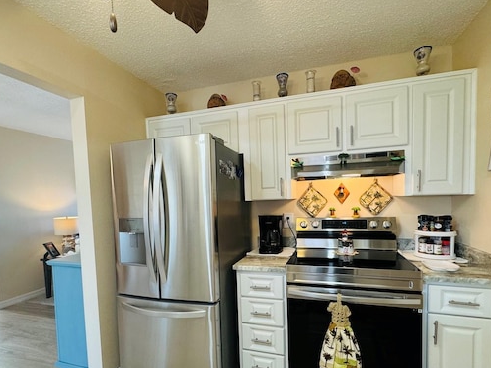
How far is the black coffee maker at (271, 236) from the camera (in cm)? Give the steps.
Endpoints: (270, 214), (270, 253)
Actual size ≈ 33.0 cm
Size in the image = 253 − 214 = 39 px
Focal length ≈ 250 px
Depth = focal length × actual size / size in the image = 250 × 33.0 / 39 = 211.5 cm
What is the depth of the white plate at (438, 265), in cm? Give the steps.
Endpoints: (422, 264), (460, 266)
Actual size ≈ 23.4 cm
Size in the image = √((460 − 422)² + (266 − 264)²) = 38 px
Depth = focal length × actual size / size in the image = 250 × 23.4 / 38 = 153.9 cm
